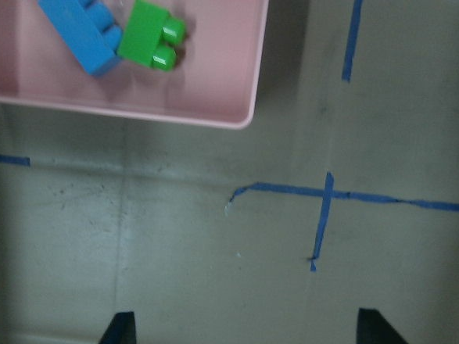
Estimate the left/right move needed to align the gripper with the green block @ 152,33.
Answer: Maybe 8.3 centimeters to the left.
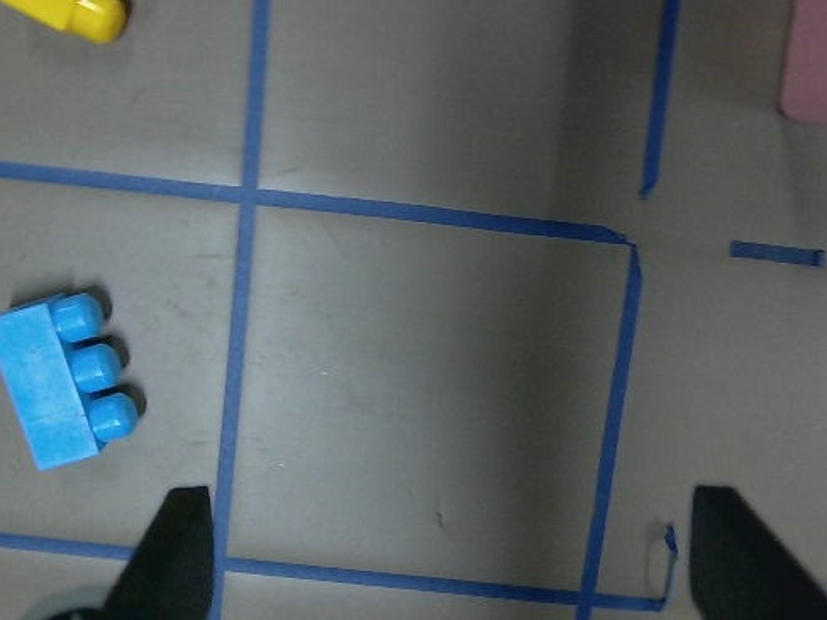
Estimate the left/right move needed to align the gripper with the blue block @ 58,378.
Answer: Maybe 21.0 centimeters to the left.
